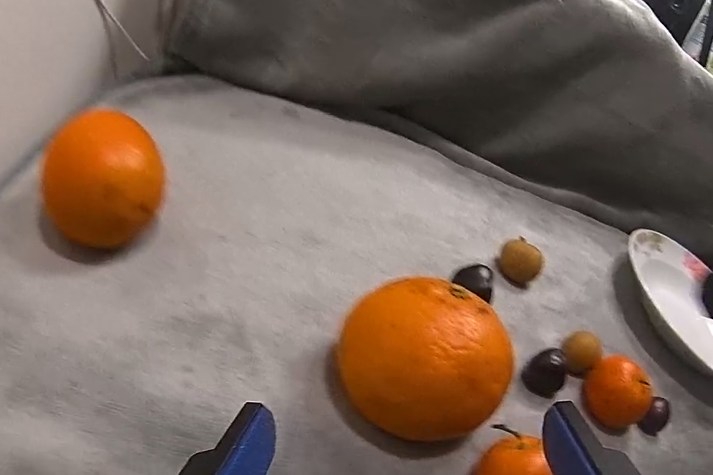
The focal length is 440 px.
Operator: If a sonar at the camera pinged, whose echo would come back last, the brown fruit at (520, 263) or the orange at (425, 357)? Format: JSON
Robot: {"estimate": "the brown fruit"}
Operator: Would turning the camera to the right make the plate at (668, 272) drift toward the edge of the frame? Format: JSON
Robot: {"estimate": "no"}
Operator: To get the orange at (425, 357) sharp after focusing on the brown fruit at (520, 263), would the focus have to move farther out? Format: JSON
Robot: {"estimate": "no"}
